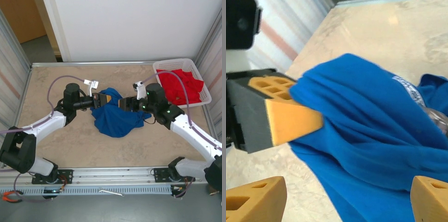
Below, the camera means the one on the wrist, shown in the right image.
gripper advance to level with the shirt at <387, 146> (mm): 34
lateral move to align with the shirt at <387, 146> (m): 0.025 right
